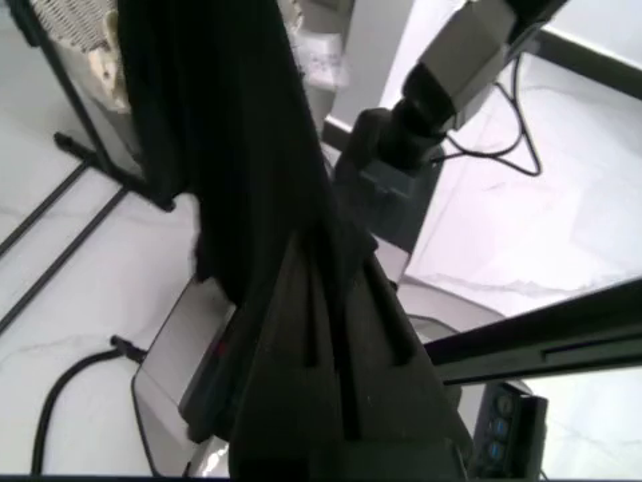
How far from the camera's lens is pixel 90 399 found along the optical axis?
89.5 cm

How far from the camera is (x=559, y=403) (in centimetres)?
107.1

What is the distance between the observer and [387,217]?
633 mm

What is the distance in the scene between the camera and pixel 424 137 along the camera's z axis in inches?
23.68

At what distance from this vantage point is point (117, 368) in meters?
0.931

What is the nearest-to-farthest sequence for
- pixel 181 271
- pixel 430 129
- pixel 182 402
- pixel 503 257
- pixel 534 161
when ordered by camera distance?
pixel 430 129 < pixel 182 402 < pixel 181 271 < pixel 503 257 < pixel 534 161

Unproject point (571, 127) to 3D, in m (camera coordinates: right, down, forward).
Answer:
(0.820, -0.371, 1.492)

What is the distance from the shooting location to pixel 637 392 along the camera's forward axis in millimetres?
1122

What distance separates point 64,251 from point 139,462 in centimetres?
53.5

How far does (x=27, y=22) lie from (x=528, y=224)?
4.210ft

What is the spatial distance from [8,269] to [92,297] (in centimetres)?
22.4

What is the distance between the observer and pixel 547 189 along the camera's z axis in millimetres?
1357

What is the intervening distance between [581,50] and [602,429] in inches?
47.71

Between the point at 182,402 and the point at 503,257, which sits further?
the point at 503,257

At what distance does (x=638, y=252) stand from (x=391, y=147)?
3.645ft

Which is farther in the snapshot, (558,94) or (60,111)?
(558,94)

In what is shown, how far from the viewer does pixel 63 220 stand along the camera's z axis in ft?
3.507

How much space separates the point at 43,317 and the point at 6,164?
477mm

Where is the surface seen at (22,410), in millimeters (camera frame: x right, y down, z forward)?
(-636, 361, 864)

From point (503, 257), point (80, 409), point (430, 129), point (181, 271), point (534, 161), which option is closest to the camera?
point (430, 129)

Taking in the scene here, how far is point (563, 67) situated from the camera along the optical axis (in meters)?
1.602

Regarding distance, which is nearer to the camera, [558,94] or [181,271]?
[181,271]

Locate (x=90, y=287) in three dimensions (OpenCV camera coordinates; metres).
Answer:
(-0.559, 0.113, 1.005)
